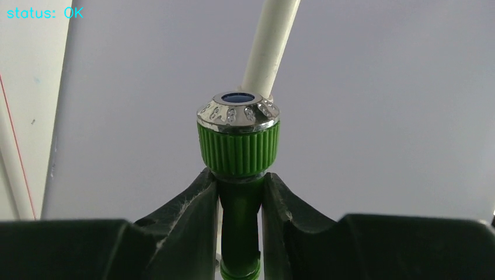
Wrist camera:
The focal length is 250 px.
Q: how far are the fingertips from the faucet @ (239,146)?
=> Around 5.1cm, I'd say.
